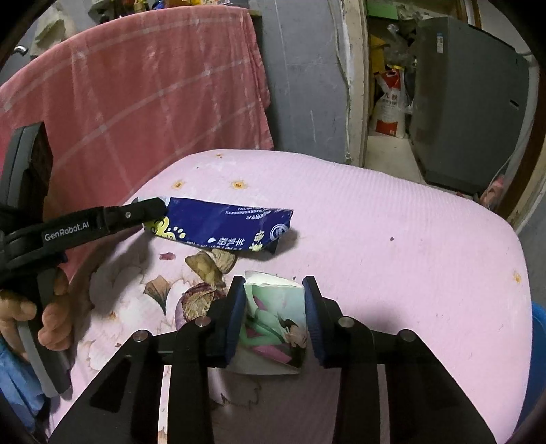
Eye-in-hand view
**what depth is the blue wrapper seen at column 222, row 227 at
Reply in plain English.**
The camera sees the blue wrapper seen at column 222, row 227 at a depth of 15.4 cm.

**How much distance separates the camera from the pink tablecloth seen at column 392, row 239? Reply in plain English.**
Along the camera's viewing axis, the pink tablecloth seen at column 392, row 239 is 13.4 cm out.

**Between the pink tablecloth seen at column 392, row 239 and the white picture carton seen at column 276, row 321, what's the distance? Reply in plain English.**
Measured point to point, the pink tablecloth seen at column 392, row 239 and the white picture carton seen at column 276, row 321 are 10.0 cm apart.

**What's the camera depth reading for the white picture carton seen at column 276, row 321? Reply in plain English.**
Seen from the camera, the white picture carton seen at column 276, row 321 lies at a depth of 9.7 cm.

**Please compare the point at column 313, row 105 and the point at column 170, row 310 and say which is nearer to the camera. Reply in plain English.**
Weighing the point at column 313, row 105 against the point at column 170, row 310 for camera distance, the nearer is the point at column 170, row 310.

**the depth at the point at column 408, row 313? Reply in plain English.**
From the lens, the point at column 408, row 313 is about 9.7 cm away.

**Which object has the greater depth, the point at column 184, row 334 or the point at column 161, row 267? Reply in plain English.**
Comparing the point at column 184, row 334 with the point at column 161, row 267, the object at greater depth is the point at column 161, row 267.

